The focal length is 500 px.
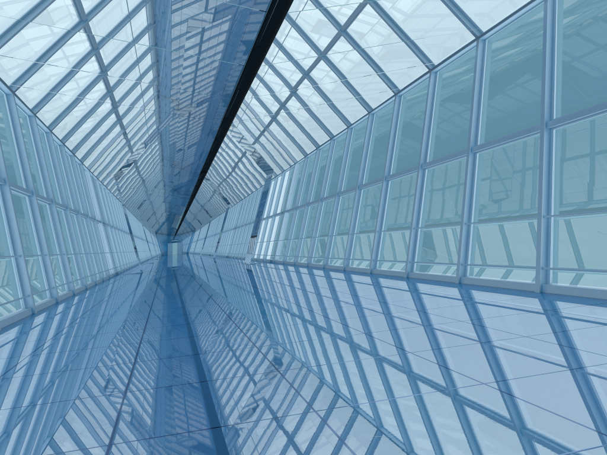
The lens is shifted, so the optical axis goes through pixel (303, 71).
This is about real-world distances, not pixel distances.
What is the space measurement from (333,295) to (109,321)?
3274 millimetres

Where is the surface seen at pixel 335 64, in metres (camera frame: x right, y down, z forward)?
(0.58, -0.12, 9.19)

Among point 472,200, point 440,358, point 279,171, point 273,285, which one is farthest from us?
point 279,171

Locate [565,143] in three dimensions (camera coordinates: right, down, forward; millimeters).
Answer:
(23705, 6553, 45355)

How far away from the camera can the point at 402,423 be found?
2.37m

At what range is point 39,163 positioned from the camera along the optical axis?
1279 cm

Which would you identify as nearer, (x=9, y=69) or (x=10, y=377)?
(x=10, y=377)

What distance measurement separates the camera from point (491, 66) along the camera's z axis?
1827 inches

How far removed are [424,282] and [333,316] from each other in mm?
3669

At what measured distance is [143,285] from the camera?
13689 millimetres

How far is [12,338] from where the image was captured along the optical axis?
5875 millimetres

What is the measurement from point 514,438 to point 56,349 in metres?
4.52

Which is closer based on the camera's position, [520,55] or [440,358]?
[440,358]

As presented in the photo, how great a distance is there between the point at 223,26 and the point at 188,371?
163 inches

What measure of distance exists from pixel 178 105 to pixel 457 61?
38.4m

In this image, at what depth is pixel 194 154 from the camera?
15791 millimetres

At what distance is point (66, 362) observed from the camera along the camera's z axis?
4.30 metres

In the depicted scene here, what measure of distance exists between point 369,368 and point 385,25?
5.20 m

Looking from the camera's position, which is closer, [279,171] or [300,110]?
[300,110]

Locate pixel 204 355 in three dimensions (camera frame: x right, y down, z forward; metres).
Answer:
(-0.83, 2.38, 4.20)

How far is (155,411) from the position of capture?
282cm

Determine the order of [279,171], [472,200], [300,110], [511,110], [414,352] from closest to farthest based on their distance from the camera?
[414,352], [472,200], [300,110], [279,171], [511,110]

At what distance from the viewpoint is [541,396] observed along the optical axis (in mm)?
2609
